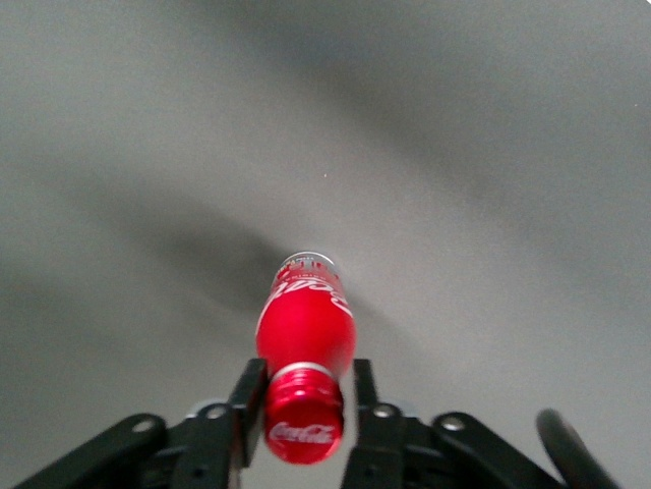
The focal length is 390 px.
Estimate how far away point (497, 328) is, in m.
0.307
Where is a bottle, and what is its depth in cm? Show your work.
Location: (306, 325)
Edge pixels: (263, 358), (352, 358)
Span in pixels = 352 − 263 = 89 px
Physical span ≈ 3.9 cm
Distance from the camera = focal length × physical span ÷ span in pixels = 390 × 3.9 ÷ 89 = 17.1 cm
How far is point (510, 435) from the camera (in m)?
0.324
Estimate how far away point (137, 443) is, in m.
0.097
